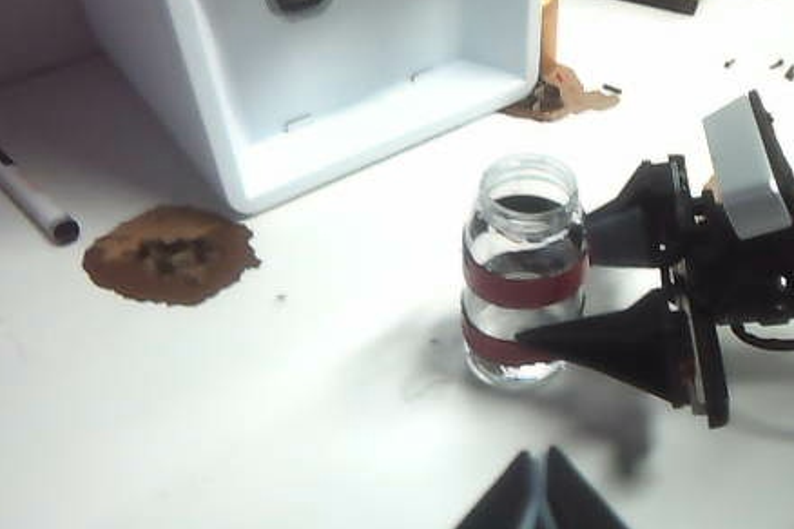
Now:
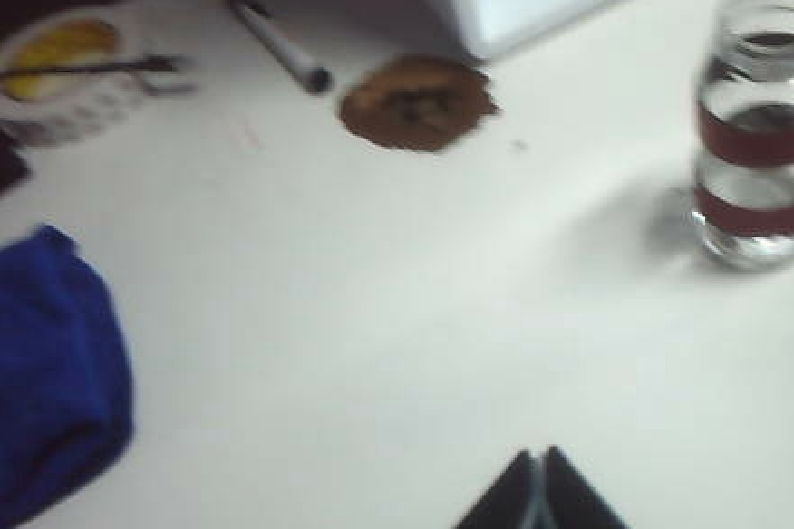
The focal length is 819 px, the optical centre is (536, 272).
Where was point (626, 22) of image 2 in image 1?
[390, 180]
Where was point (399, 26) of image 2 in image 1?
[158, 177]
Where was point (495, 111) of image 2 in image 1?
[257, 264]
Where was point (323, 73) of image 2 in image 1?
[70, 223]
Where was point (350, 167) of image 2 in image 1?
[98, 321]
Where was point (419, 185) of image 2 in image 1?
[176, 339]
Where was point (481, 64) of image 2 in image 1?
[243, 218]
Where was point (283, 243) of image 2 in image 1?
[15, 407]
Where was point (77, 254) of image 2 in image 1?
out of view
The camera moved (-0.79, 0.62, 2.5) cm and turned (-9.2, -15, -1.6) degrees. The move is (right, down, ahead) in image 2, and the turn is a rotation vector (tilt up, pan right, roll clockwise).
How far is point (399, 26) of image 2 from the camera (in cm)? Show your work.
Same point in image 1: (158, 177)
Lens distortion: small
Corrected for the turn = (158, 177) rotated by (9.2, 15, 1.6) degrees = (392, 45)
Disparity in y = 45 - 26 = 19 px
Pixels from centre = 45 - 272 = -227 px
Depth = (focal length * move down - pixels from centre * move ahead) / disparity = (819 * 0.62 - (-227) * 2.5) / 19 = (507.78 - (-567.5)) / 19 = 1075.28 / 19 = 56.6 cm
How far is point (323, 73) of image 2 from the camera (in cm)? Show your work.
Same point in image 1: (70, 223)
Lens distortion: small
Corrected for the turn = (70, 223) rotated by (9.2, 15, 1.6) degrees = (319, 91)
Disparity in y = 91 - 73 = 18 px
Pixels from centre = 91 - 272 = -181 px
Depth = (focal length * move down - pixels from centre * move ahead) / disparity = (819 * 0.62 - (-181) * 2.5) / 18 = (507.78 - (-452.5)) / 18 = 960.28 / 18 = 53.3 cm
